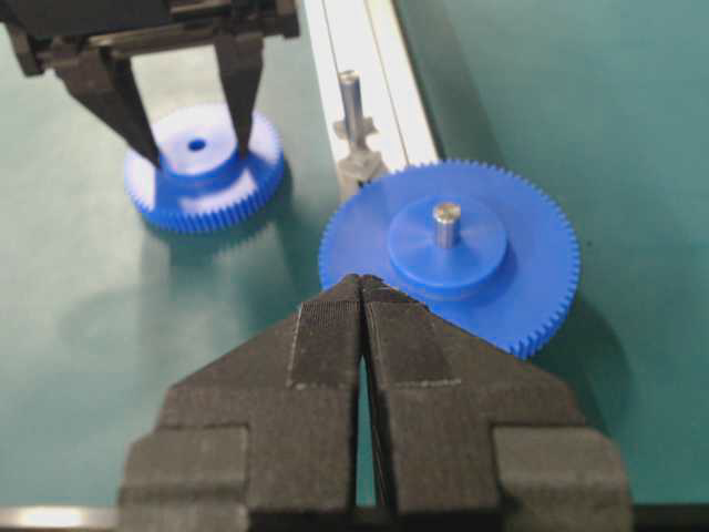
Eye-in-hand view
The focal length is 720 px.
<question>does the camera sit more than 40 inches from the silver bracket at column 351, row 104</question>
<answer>No.</answer>
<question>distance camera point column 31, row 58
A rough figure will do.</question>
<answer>Around 34 centimeters.</answer>
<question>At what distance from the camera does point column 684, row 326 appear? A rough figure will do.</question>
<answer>Around 36 centimeters.</answer>
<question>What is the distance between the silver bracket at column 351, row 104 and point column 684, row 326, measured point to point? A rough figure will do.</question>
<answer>Around 20 centimeters.</answer>
